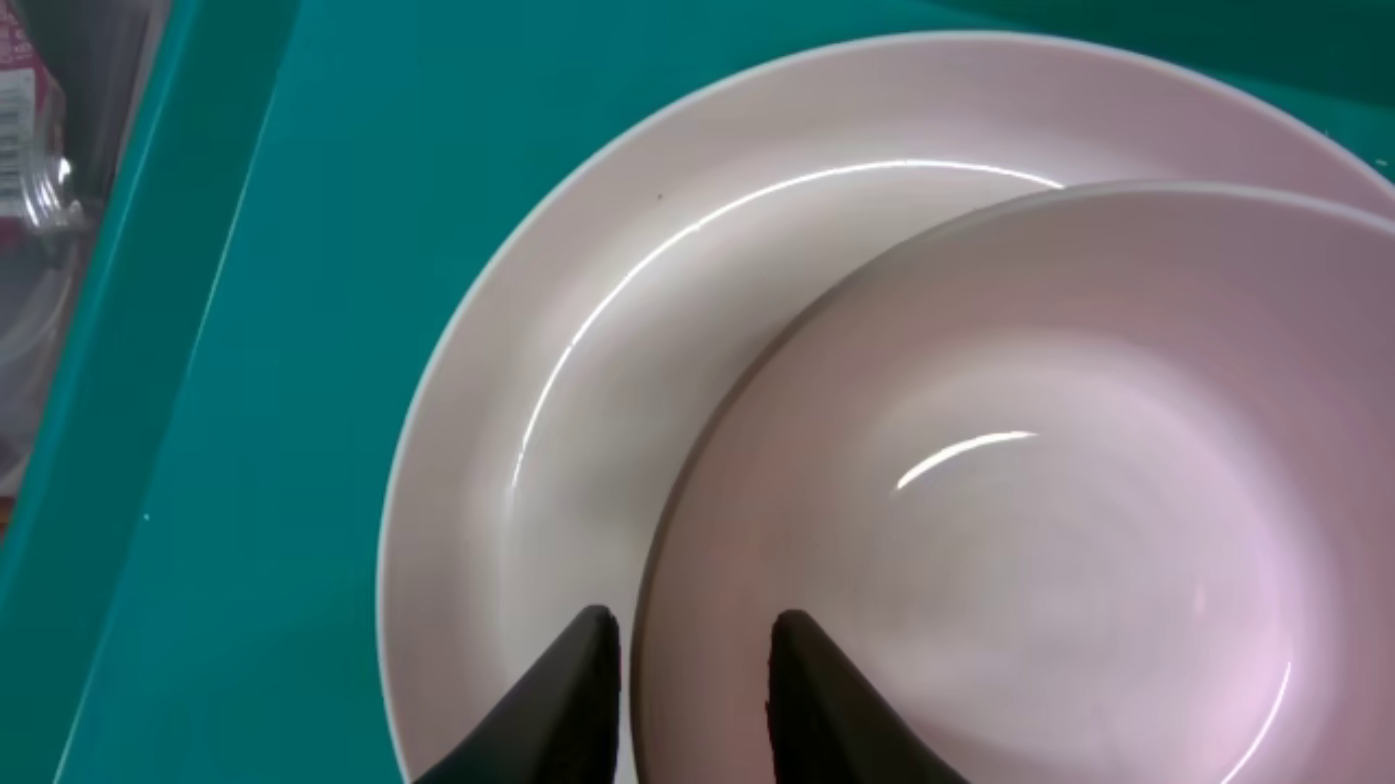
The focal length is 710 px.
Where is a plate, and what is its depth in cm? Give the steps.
Position in the image: (879, 133)
Edges: (382, 533), (1185, 71)
Apparent span = √((1185 - 382)² + (533 - 71)²) = 926 px
Real span ≈ 15.2 cm
Depth = focal length × real span / apparent span = 710 × 15.2 / 926 = 11.7 cm
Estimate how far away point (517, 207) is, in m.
0.149
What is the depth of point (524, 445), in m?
0.137
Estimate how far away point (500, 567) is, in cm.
13.5
